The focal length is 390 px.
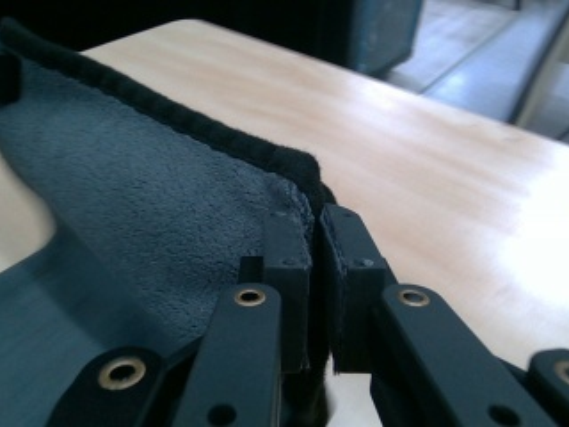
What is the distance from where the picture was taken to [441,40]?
88.25 inches

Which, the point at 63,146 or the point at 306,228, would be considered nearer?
the point at 306,228

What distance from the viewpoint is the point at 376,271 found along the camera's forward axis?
7.7 centimetres

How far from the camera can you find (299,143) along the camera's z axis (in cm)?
33.1

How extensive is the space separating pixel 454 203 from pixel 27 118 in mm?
262

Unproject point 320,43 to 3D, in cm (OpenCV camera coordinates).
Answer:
(13.8, -64.2, 146.1)

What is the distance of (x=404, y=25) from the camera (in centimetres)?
174.5

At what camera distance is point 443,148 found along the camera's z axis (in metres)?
0.327

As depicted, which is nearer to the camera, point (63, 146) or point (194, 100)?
point (63, 146)

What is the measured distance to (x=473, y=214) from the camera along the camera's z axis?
0.272m

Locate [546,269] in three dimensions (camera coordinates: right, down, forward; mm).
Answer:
(160, 34, 237)

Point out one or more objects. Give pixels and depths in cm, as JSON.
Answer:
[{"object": "cloth", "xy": [132, 194], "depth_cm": 14.2}]

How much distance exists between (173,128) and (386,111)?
271mm

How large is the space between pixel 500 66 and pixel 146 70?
2089 millimetres

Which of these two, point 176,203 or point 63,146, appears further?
point 63,146

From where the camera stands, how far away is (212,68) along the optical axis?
43.8 centimetres

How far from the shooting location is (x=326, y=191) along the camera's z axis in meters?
0.126

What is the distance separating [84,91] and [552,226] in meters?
0.291
